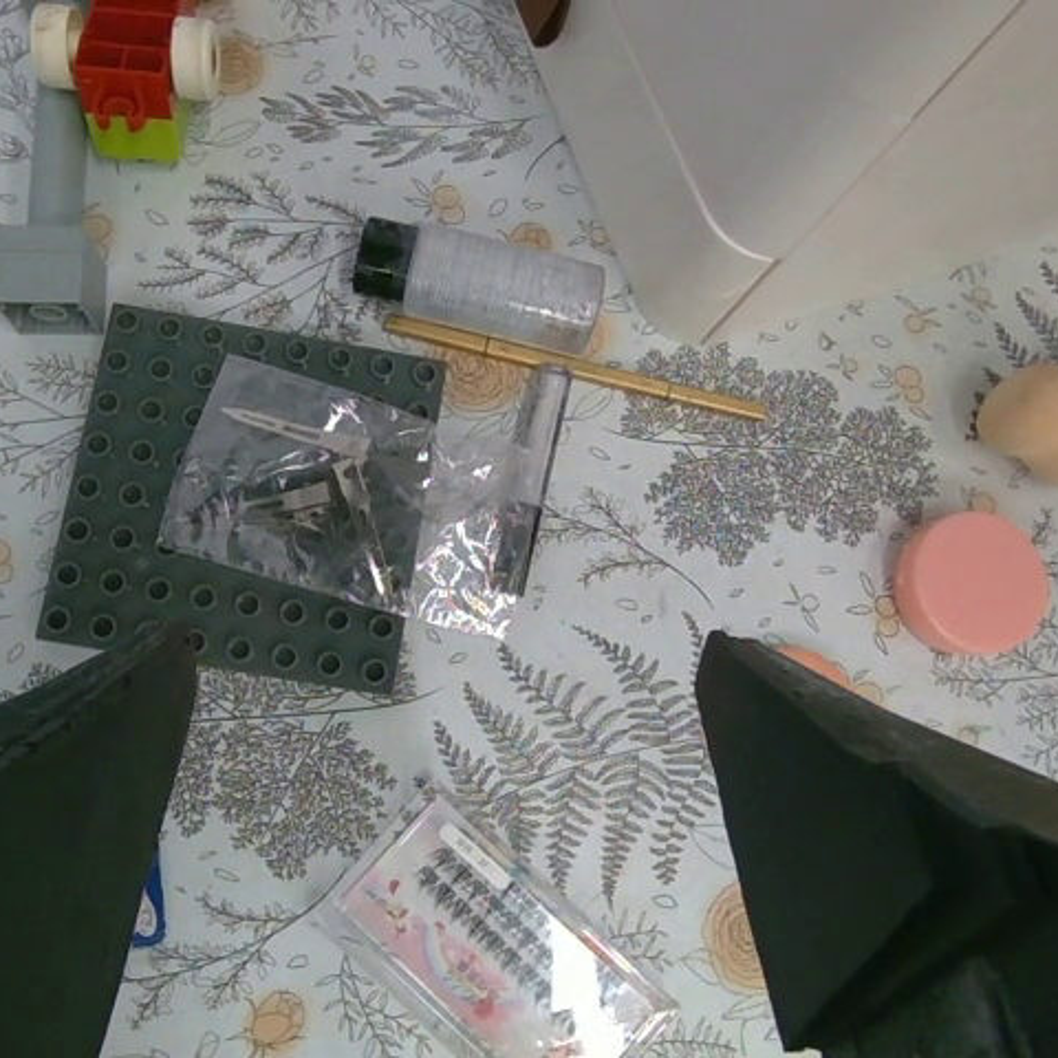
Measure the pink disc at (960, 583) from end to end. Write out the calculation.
True span ~ 5.9 cm
Endpoints: (895, 583), (1048, 583)
Span in the image = 1048 - 895 = 153 px
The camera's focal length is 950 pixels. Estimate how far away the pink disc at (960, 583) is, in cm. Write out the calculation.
Depth = focal length * true span / span in the image = 950 * 5.9 / 153 = 36.6 cm
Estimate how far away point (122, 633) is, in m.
0.332
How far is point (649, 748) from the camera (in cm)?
35.3
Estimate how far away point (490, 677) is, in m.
0.353
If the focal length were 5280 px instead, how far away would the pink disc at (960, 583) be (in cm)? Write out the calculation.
Depth = focal length * true span / span in the image = 5280 * 5.9 / 153 = 203.6 cm
